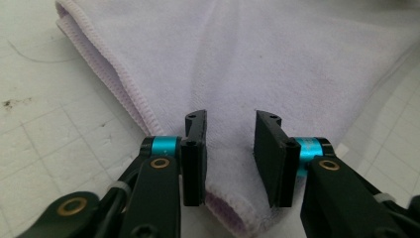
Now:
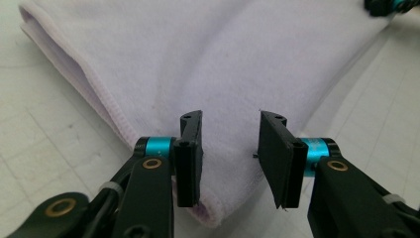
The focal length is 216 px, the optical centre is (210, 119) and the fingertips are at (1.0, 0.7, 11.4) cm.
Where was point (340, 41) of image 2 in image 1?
[382, 44]
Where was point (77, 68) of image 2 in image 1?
[111, 68]
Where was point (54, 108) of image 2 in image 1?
[87, 106]
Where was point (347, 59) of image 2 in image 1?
[390, 64]
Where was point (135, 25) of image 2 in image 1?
[168, 22]
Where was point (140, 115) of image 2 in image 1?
[171, 118]
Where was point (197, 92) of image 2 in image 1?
[232, 97]
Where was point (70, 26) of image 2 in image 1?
[105, 24]
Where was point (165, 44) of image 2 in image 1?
[199, 43]
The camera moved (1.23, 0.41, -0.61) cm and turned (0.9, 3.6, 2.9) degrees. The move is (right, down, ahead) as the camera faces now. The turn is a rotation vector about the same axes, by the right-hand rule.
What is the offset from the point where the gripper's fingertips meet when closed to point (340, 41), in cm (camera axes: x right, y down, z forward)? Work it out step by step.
Same point in image 1: (382, 44)
Lens distortion: small, but the point shifts too little to triangulate reliably
Depth by eye ≈ 20.5 cm
Right of the camera ≈ 12.5 cm
Down from the camera ≈ -7.5 cm
From the fingertips = (right, down, depth) - fingertips = (12.5, -7.5, 20.5) - (1.0, 0.7, 11.4) = (11.5, -8.2, 9.1) cm
Between the fingers? no
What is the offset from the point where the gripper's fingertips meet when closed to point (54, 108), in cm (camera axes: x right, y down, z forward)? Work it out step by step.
Same point in image 1: (87, 106)
Lens distortion: small
With the camera's turn undone = (87, 106) rotated by (-0.9, -3.6, -2.9) degrees = (68, 116)
Disparity in x = 68 - 54 = 14 px
Pixels from centre = 68 - 210 = -142 px
Depth = (focal length × move right - pixels from centre × move ahead) / disparity = (216 × 1.23 - (-142) × (-0.61)) / 14 = (265.68 - 86.62) / 14 = 179.06 / 14 = 12.8 cm
Right of the camera = (x - centre x) × depth / focal length = (54 - 210) × 12.8 / 216 = -9.2 cm
Down from the camera = (y - centre y) × depth / focal length = (108 - 119) × 12.8 / 216 = -0.7 cm
From the fingertips = (right, down, depth) - fingertips = (-9.2, -0.7, 12.8) - (1.0, 0.7, 11.4) = (-10.2, -1.4, 1.4) cm
Between the fingers? no
